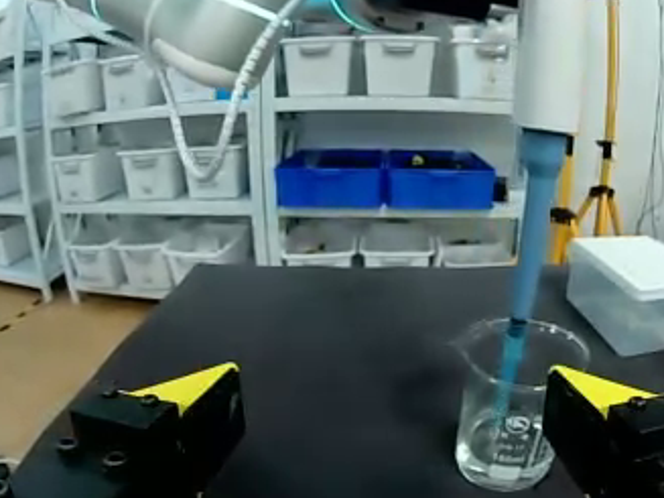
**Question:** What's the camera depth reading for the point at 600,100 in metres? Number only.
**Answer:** 1.802

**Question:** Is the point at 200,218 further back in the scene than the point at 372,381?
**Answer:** Yep

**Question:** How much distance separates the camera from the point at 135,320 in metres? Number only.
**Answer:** 1.881

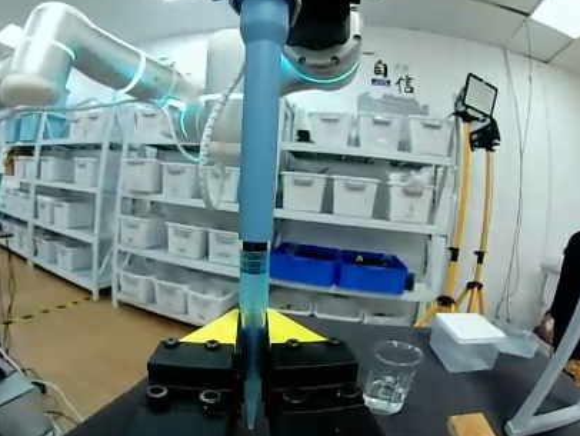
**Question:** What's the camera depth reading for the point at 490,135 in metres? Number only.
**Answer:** 1.601

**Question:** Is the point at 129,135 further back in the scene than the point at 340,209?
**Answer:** Yep

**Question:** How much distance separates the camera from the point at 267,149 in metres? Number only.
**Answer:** 0.085

